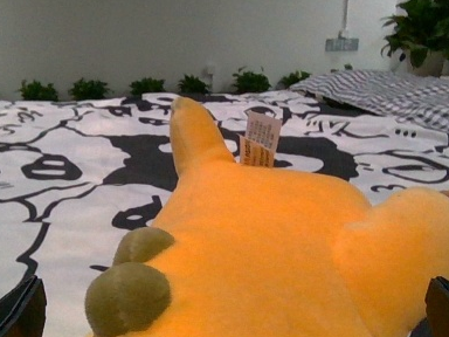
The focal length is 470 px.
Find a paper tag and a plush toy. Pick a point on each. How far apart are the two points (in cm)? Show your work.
Paper tag: pixel (261, 138), depth: about 27.7 cm
Plush toy: pixel (288, 291), depth: about 14.4 cm
Difference in the image plane: about 6.3 cm
Depth difference = 27.7 - 14.4 = 13.3 cm
Total distance = sqrt(difference in the image plane^2 + depth difference^2) = sqrt(6.3^2 + 13.3^2) = 14.7 cm
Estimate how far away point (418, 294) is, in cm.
16.7
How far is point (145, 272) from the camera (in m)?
0.12
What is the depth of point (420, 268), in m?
0.17
